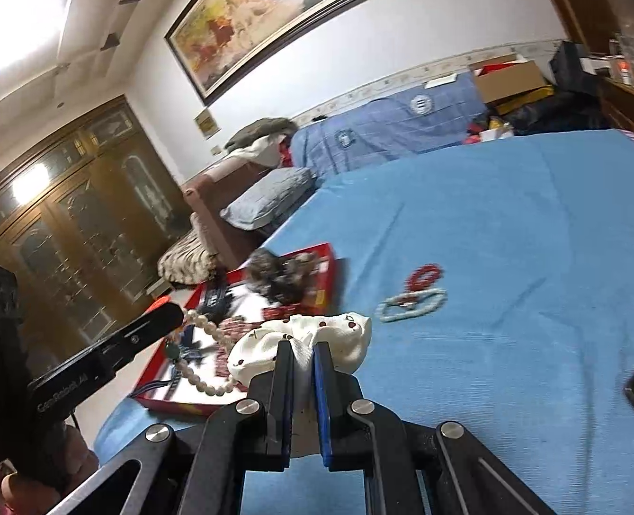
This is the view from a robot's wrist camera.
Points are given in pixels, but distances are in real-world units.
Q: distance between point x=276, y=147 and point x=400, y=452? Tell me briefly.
Straight line: 231.6cm.
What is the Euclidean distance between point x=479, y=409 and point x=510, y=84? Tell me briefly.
Roughly 134.5cm in a straight line.
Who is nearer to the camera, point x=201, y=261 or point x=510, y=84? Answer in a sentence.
Point x=510, y=84 is closer.
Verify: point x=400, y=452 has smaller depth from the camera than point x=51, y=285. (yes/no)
yes
